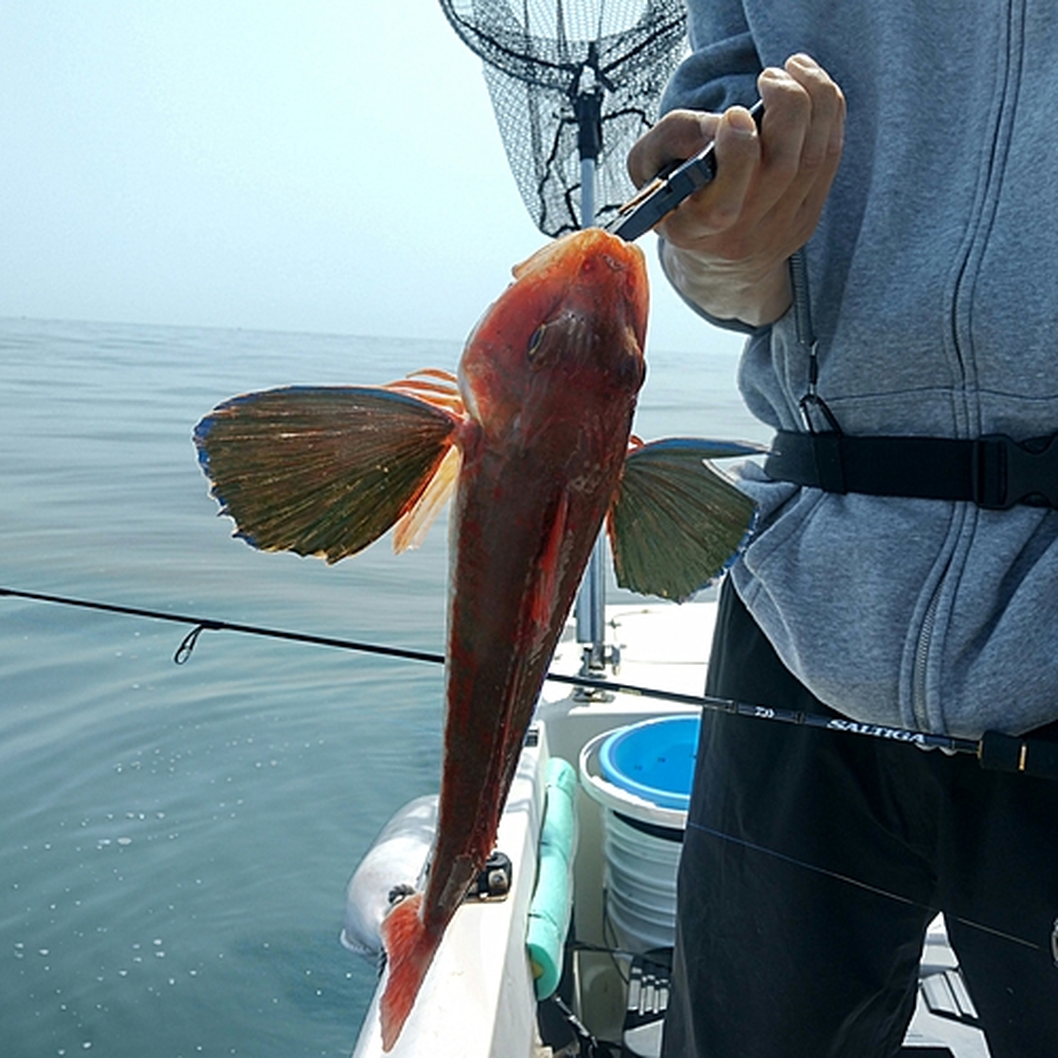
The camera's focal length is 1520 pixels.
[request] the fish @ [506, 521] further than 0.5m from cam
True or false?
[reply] true
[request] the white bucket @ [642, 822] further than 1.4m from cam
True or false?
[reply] true
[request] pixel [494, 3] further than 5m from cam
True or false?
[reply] false
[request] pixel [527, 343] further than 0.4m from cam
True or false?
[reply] true
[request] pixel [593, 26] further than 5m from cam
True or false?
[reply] false
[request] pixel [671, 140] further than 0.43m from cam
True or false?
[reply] true
